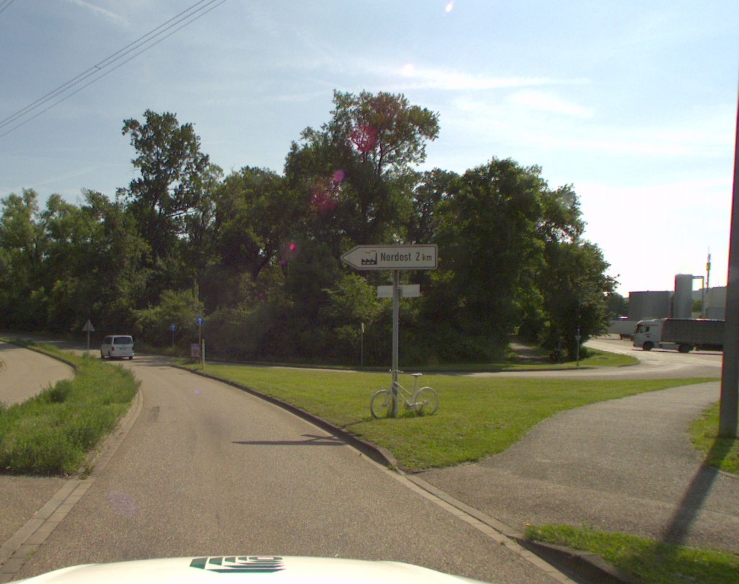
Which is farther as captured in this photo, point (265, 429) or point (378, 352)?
point (378, 352)

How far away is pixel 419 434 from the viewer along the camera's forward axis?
10.1 meters

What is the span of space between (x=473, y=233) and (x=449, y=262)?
3083mm

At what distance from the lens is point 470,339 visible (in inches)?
1755

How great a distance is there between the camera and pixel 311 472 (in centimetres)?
751

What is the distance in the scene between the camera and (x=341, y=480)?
7087 millimetres

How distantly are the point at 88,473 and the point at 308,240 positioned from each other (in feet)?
146

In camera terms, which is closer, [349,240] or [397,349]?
[397,349]

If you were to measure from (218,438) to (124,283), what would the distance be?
58822mm

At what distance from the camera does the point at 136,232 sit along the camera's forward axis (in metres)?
68.4

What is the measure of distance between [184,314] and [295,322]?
43.7 feet

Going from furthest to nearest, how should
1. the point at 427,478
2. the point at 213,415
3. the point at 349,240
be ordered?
the point at 349,240, the point at 213,415, the point at 427,478

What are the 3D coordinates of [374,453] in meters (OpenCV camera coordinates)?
(0.02, 2.39, 8.58)

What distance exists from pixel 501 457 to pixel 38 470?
633 centimetres

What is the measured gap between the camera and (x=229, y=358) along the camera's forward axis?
46.4 metres

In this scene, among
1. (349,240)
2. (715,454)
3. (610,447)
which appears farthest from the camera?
(349,240)

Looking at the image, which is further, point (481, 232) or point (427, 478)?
point (481, 232)

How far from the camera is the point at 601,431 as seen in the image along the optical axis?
11.4 meters

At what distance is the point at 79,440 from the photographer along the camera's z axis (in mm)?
7009

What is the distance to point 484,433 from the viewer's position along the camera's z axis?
10384mm

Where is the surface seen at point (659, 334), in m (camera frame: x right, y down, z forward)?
(34.34, 5.58, 81.34)

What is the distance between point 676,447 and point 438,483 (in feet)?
14.4

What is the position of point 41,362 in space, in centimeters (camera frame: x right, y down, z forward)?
(-2576, 527, 3986)
